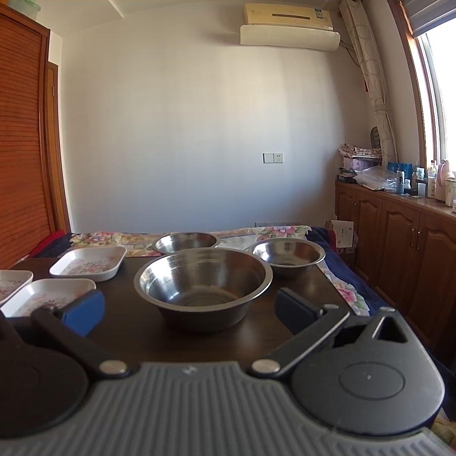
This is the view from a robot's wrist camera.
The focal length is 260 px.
the large bowl, width
Approximately 14.1 centimeters
At what distance from the camera does the large bowl appear?
Approximately 37.9 centimeters
Estimate, in the real 3D scene, the distance from the large bowl at (202, 284) to the plates at (88, 263).
Approximately 26.4 centimeters
distance from camera to the plates?
Approximately 50.9 centimeters
